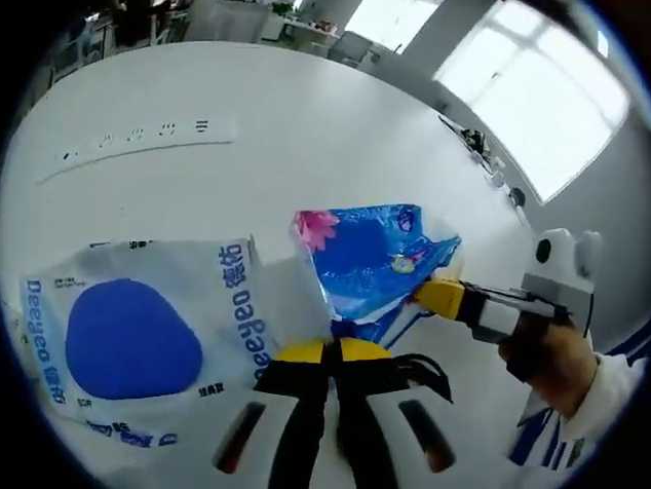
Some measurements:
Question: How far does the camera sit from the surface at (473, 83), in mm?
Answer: 1336 mm

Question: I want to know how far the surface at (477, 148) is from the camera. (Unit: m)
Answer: 0.910 m

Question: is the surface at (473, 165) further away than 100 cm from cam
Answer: no

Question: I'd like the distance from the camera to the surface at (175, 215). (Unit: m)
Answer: 0.138 m

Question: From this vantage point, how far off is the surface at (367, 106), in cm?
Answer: 41.9 cm

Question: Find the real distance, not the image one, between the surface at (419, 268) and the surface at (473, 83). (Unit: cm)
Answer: 247.9 cm

